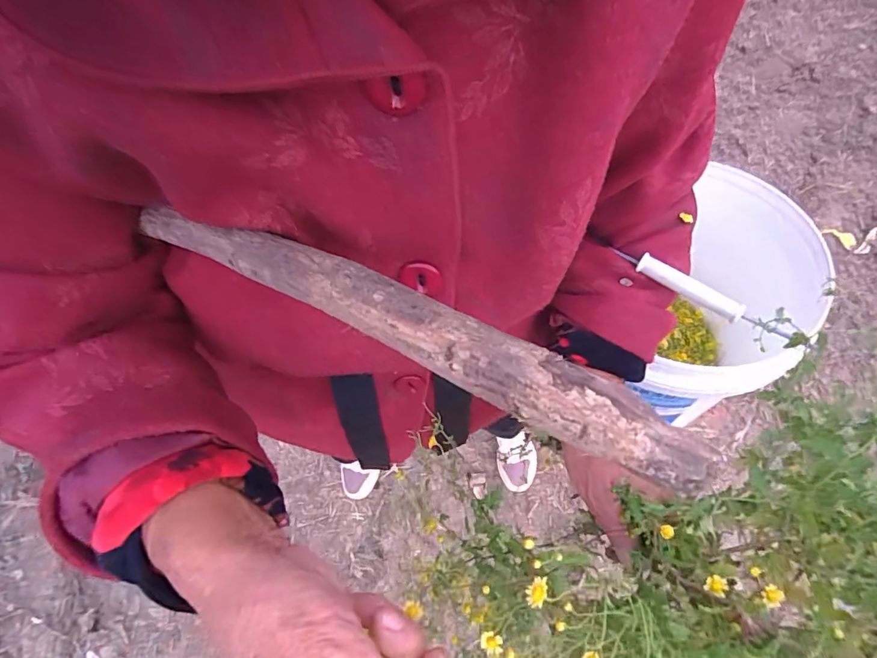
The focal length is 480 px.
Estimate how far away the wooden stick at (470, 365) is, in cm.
19.4
